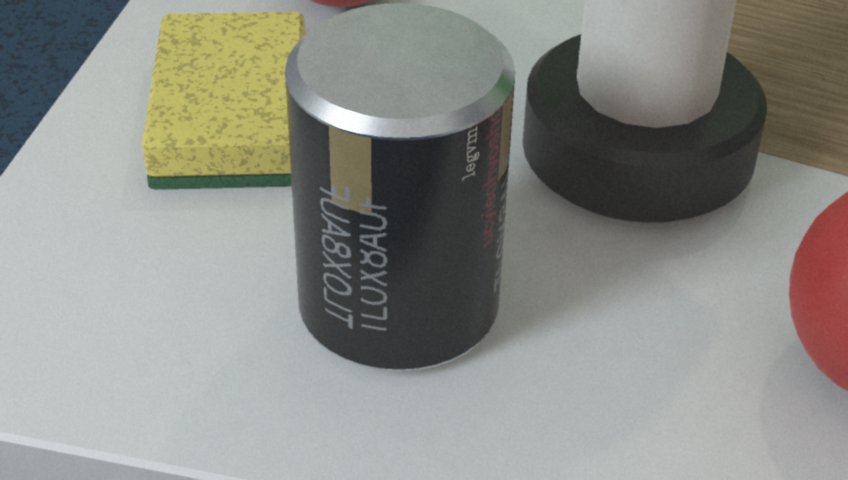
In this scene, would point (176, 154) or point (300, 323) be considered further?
point (176, 154)

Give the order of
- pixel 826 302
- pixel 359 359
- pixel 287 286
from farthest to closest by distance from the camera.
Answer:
pixel 287 286, pixel 359 359, pixel 826 302

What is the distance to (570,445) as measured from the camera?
1.551 feet

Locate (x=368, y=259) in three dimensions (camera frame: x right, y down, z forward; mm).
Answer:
(-18, 6, 459)

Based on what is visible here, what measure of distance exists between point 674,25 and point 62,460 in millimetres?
267

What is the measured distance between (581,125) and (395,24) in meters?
0.113

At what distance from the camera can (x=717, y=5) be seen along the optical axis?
1.706ft

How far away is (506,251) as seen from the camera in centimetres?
54.6

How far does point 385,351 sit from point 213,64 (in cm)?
17.6

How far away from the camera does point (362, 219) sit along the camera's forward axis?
1.471 feet

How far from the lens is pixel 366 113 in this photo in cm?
42.7

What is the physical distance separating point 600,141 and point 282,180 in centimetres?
12.9

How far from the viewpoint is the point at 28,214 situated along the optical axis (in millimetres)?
558

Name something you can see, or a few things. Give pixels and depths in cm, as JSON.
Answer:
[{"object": "can", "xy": [399, 182], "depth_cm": 43.6}]

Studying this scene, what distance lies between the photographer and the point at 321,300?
485mm

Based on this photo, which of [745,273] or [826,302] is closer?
[826,302]

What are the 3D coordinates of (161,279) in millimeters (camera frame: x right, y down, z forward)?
(-99, 15, 531)

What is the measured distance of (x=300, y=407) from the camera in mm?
484
